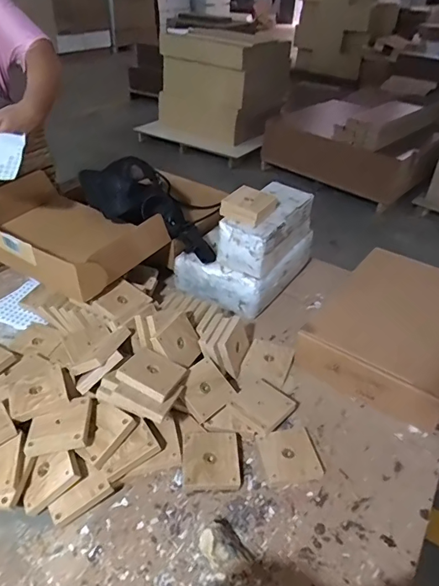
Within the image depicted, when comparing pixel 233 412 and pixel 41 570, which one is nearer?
pixel 41 570

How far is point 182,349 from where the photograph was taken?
0.76 m

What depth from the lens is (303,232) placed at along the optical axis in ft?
3.36

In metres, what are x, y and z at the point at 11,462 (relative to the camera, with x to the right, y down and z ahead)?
(-0.281, 0.229, 0.595)

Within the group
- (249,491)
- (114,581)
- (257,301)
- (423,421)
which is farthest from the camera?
(257,301)

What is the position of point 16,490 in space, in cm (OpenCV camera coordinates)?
(-26.9, 26.1, 58.0)

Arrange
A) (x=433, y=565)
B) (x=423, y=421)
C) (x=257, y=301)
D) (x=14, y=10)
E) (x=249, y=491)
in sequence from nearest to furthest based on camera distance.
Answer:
1. (x=249, y=491)
2. (x=423, y=421)
3. (x=257, y=301)
4. (x=14, y=10)
5. (x=433, y=565)

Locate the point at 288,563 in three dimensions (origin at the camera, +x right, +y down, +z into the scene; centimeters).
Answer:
(8.7, 34.0, 55.4)

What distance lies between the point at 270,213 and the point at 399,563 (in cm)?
62.1

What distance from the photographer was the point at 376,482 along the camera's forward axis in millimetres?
646

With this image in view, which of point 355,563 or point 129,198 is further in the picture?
point 129,198

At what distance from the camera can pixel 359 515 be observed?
0.61 metres

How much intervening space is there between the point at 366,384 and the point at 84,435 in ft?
1.52

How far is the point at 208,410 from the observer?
0.71m

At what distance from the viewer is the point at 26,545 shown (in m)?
0.57

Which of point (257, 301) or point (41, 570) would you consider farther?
point (257, 301)

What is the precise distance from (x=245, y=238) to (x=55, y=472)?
517 millimetres

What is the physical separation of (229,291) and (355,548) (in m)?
0.52

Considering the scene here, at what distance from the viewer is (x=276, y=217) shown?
0.90 m

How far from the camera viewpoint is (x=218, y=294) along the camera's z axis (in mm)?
945

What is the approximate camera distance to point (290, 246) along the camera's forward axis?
3.230 feet

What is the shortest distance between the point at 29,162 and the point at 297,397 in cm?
78.2

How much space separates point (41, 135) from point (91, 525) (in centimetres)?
81.9
